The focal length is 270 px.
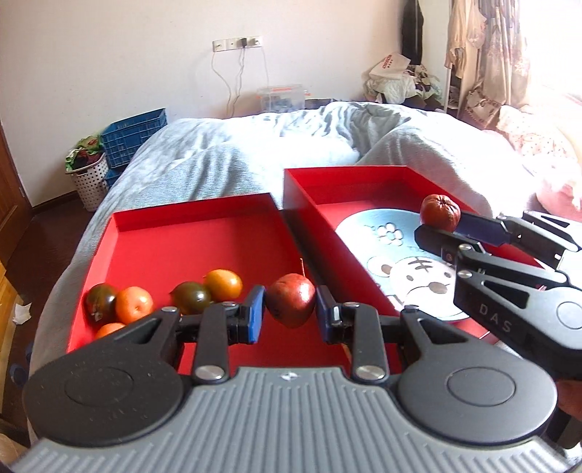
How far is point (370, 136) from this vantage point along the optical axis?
32.65 inches

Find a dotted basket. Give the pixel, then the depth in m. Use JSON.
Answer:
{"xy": [87, 178], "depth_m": 1.415}

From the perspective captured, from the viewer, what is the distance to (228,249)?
338 millimetres

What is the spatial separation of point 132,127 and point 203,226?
1570 mm

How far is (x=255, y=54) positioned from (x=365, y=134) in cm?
134.9

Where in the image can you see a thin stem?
[302,267]

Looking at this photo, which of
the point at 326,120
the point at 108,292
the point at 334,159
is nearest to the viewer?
the point at 108,292

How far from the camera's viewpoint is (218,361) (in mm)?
66

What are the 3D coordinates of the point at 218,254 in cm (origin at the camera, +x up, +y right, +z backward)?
(-3.2, -9.0, -32.9)

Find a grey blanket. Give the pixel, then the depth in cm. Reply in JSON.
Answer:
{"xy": [236, 156], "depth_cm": 46.8}

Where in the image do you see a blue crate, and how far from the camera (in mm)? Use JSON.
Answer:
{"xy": [133, 136], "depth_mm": 1512}

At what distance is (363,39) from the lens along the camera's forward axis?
71.68 inches

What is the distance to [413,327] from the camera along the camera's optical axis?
0.080m

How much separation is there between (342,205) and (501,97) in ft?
6.732

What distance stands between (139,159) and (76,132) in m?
1.430

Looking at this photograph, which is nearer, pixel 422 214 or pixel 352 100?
pixel 422 214

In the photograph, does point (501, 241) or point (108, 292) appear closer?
point (501, 241)

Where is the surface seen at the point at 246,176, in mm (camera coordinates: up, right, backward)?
(89, -76, -460)

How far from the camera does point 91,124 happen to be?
1549 millimetres

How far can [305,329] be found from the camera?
0.245 meters

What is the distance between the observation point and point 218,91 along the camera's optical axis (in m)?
1.776
